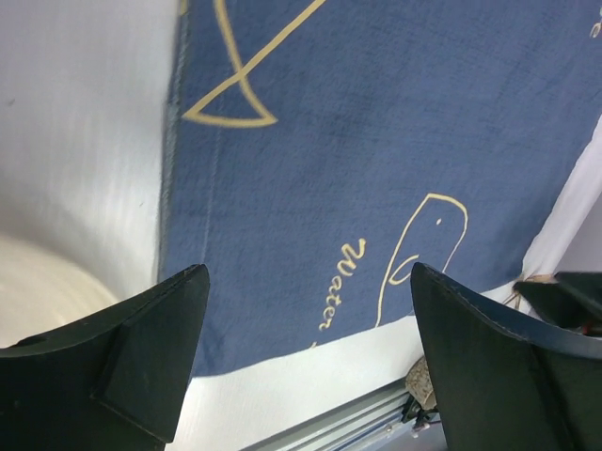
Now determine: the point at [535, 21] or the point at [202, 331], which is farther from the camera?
The point at [535, 21]
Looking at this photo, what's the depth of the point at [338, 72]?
~20.9 centimetres
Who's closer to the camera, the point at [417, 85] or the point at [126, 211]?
The point at [126, 211]
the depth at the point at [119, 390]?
~8.2 centimetres
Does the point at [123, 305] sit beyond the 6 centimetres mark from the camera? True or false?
True
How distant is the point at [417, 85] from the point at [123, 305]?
~22.8 centimetres
